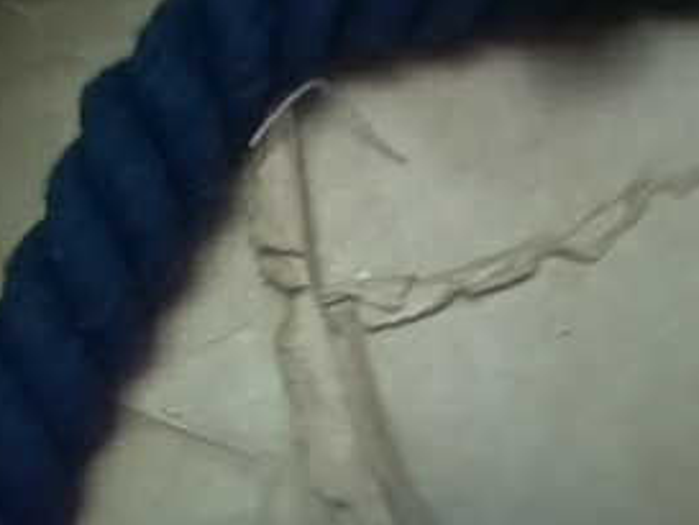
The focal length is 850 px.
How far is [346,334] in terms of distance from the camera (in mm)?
102

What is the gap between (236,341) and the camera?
10.2 centimetres

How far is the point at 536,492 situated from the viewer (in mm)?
98

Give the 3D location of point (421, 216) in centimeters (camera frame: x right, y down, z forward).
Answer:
(0.9, -0.6, 10.4)

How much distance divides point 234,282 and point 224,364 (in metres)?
0.010

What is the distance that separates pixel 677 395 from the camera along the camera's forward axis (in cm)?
9.9

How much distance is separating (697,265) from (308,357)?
0.156ft

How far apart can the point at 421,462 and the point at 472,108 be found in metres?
0.043

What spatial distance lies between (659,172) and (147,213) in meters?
0.061

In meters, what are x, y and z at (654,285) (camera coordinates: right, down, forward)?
(0.036, 0.003, 0.102)

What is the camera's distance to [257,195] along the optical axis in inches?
4.11

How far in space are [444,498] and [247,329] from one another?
0.102 feet

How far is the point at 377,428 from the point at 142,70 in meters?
0.049

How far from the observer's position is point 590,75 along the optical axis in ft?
0.351

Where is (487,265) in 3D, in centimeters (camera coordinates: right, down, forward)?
(1.6, 0.0, 10.2)

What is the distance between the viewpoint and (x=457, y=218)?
0.342 feet

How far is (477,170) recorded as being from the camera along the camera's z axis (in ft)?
0.345

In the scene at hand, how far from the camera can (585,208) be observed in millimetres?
104
